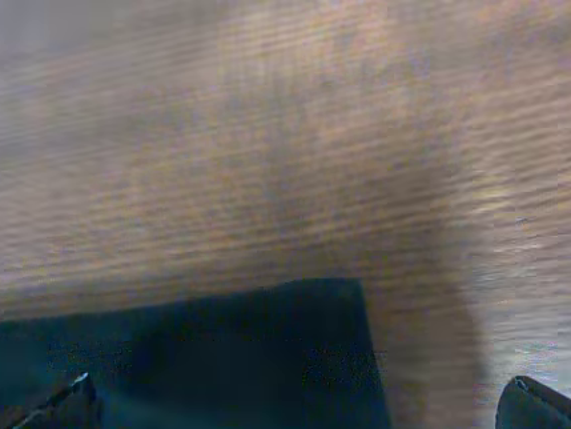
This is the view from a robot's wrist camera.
Query: The dark fabric near (236, 377) within 50 mm of the fingers' ends? Yes or no?
Result: yes
